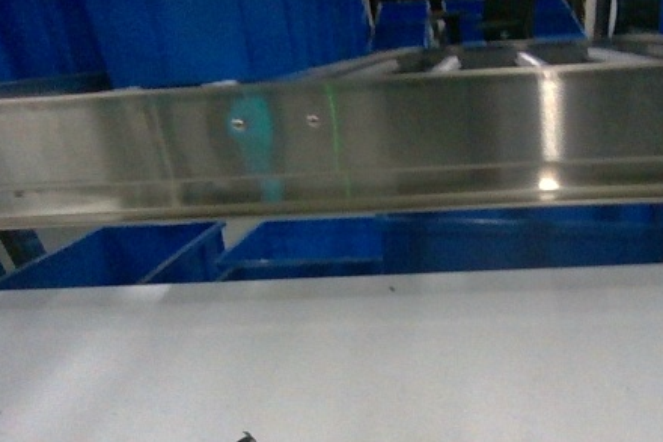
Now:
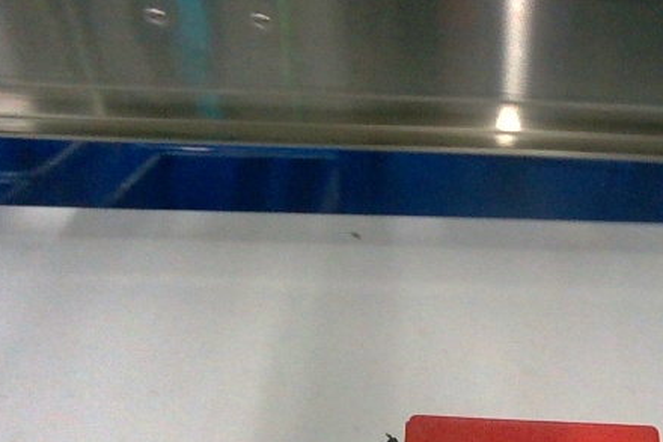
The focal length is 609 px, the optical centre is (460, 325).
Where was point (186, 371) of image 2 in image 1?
[252, 391]
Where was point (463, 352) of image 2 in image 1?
[480, 366]
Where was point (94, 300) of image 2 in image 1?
[182, 346]
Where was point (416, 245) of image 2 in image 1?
[442, 292]
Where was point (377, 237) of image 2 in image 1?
[409, 288]
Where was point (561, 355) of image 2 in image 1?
[564, 365]
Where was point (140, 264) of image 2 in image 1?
[219, 319]
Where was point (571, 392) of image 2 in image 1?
[573, 392]
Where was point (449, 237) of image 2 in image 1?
[470, 284]
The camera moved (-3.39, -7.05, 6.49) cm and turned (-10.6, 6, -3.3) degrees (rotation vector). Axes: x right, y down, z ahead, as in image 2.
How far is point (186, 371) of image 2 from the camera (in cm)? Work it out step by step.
Match in image 1: (252, 391)
Lens distortion: small
Without the rotation = (252, 391) rotated by (10.6, -6, 3.3) degrees = (178, 264)
Shift in y = 264 - 371 = -107 px
Pixels from centre = 264 - 325 = -61 px
Depth = (focal length * move down - pixels from centre * move ahead) / shift = (609 * (-7.05) - (-61) * 6.49) / (-107) = (-4293.45 - (-395.89)) / (-107) = -3897.56 / (-107) = 36.4 cm
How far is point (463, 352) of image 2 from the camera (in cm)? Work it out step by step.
Match in image 1: (480, 366)
Lens distortion: small
Without the rotation = (480, 366) rotated by (10.6, -6, 3.3) degrees = (417, 252)
Shift in y = 252 - 352 = -100 px
Pixels from centre = 252 - 325 = -73 px
Depth = (focal length * move down - pixels from centre * move ahead) / shift = (609 * (-7.05) - (-73) * 6.49) / (-100) = (-4293.45 - (-473.77)) / (-100) = -3819.68 / (-100) = 38.2 cm
